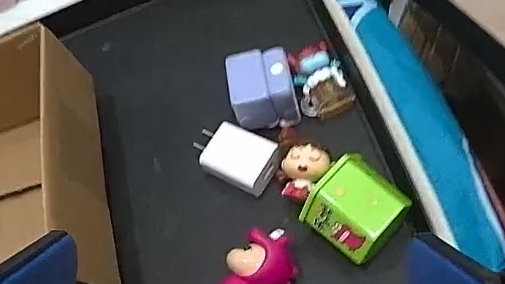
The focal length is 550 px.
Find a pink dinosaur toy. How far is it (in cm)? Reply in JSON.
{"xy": [255, 279], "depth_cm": 32.2}
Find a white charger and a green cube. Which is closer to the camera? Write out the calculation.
White charger: pixel (238, 158), depth: about 38.3 cm
Green cube: pixel (354, 209), depth: about 31.4 cm
Compare the depths: 31.4 < 38.3
Answer: green cube
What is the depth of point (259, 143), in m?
0.39
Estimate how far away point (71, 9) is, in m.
0.50
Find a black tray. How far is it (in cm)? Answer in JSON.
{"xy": [167, 63], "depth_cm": 47.2}
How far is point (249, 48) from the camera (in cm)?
45.9
